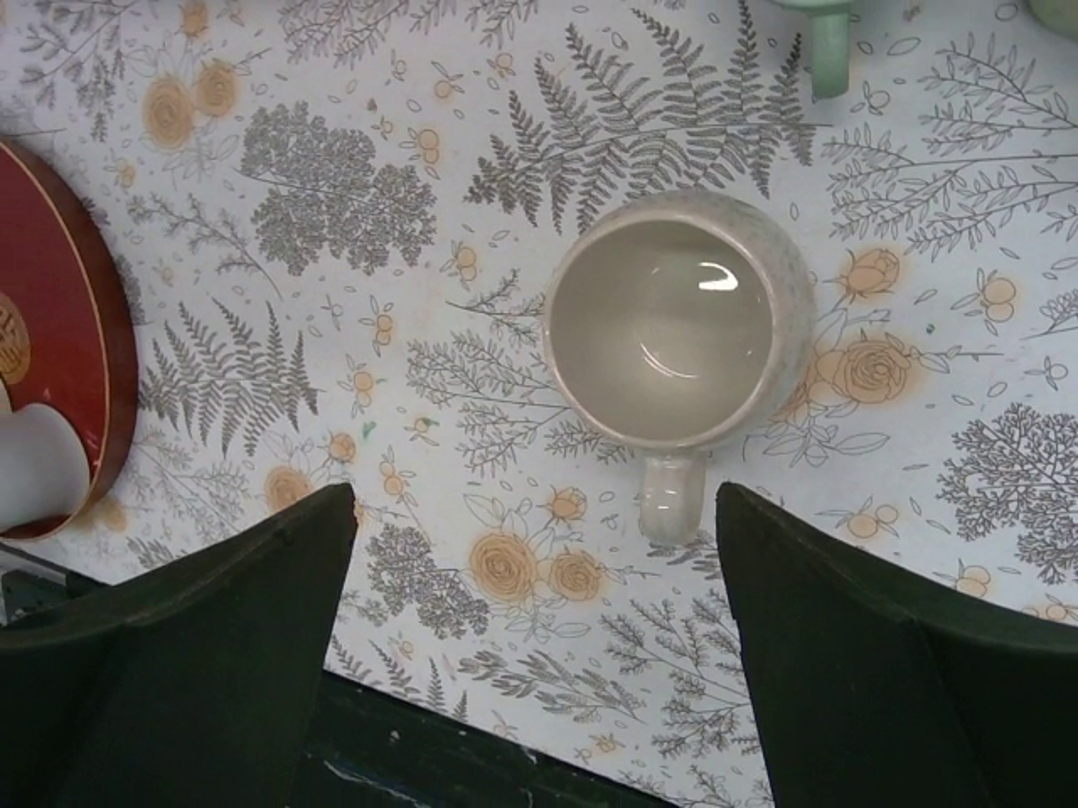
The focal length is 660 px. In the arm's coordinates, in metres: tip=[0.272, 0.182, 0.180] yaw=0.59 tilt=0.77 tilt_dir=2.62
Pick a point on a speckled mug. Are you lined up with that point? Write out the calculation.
Speckled mug: at (671, 495)
Going straight down, the gripper lands at: (639, 419)
Offset right in the picture ≈ 0.012 m
Offset up in the picture ≈ -0.026 m
Picture right, in the arm's axes = (cos(yaw), sin(yaw)) = (cos(0.59), sin(0.59)) = (0.831, 0.556)
Picture up, in the arm's axes = (-sin(yaw), cos(yaw)) = (-0.556, 0.831)
Move = offset right · picture right + offset up · picture up = 0.012 · (0.831, 0.556) + (-0.026) · (-0.556, 0.831) = (0.024, -0.015) m
Target = tip + move = (0.272, 0.182) + (0.024, -0.015) = (0.296, 0.167) m
Distance to move = √(0.024² + (-0.015)²) = 0.028 m
Lined up (within 0.02 m)? 0.028 ≥ 0.02, so no
